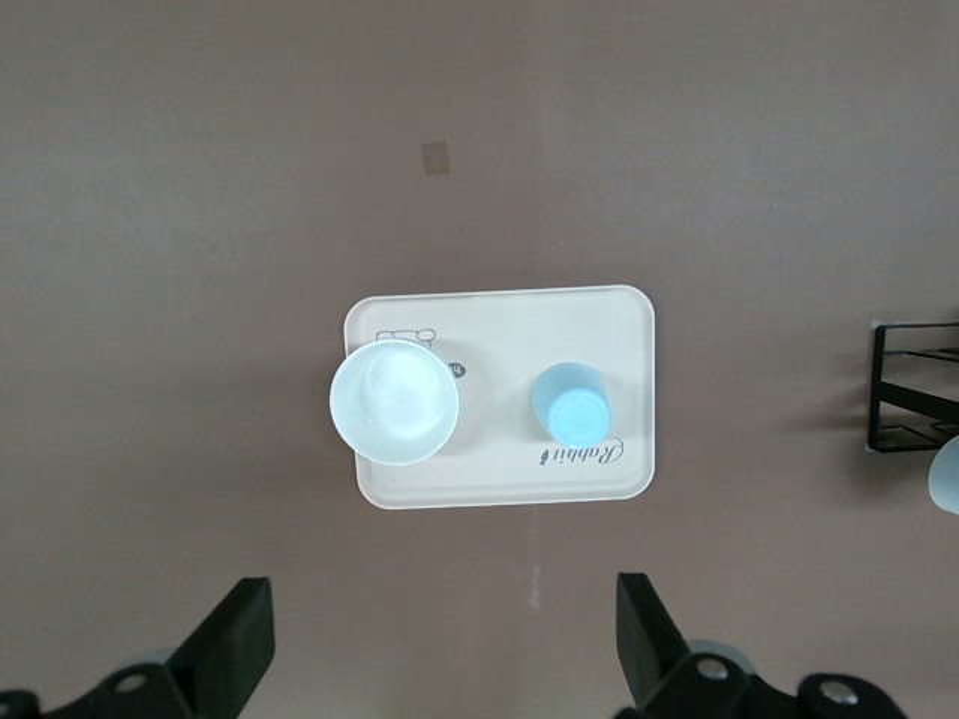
> Tell me the coordinates of the light blue cup in the camera's frame of reference, where the axes are x right, y down, z forward, in cm.
(7.6, 3.5, 50.3)
